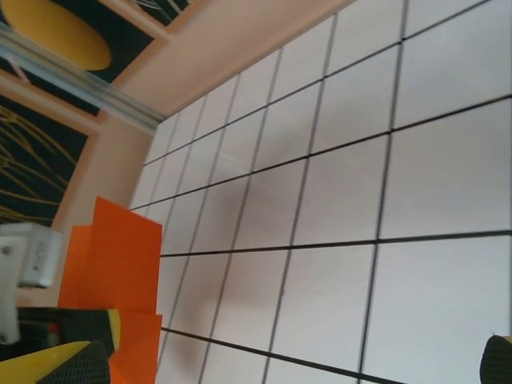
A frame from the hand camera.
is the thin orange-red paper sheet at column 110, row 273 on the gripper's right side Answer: No
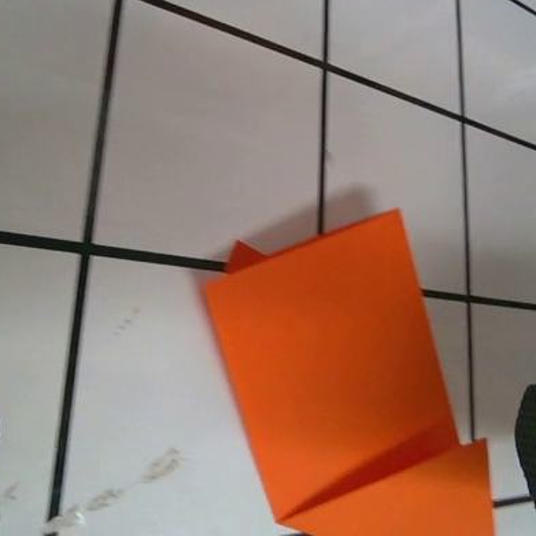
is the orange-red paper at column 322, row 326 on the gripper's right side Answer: Yes
